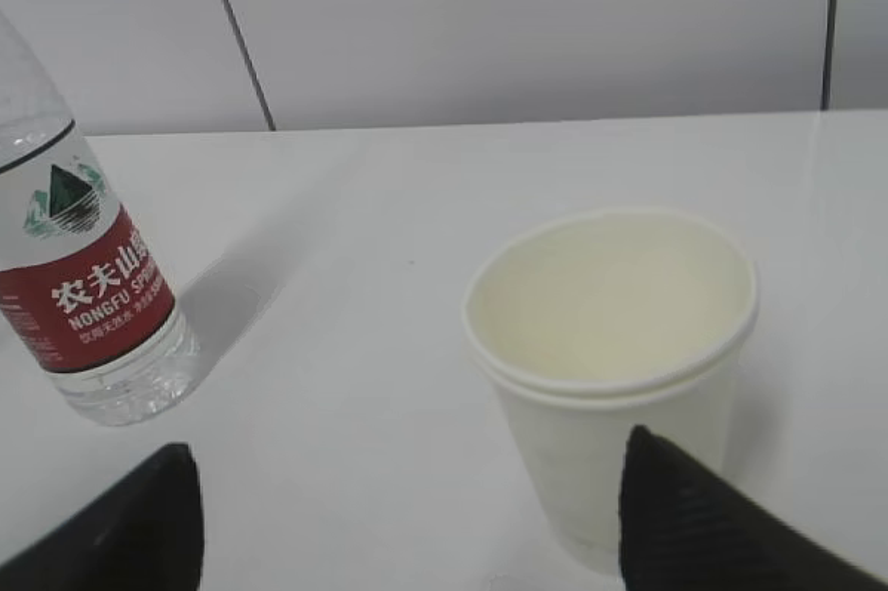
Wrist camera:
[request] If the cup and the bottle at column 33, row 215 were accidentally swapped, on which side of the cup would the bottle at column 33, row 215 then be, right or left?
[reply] right
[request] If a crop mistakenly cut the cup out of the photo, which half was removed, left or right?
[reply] right
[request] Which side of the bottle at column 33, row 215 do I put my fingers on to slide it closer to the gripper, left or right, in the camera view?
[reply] left
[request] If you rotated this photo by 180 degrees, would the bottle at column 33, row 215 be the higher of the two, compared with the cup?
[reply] no
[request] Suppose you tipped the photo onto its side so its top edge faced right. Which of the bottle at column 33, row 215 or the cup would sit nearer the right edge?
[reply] the bottle
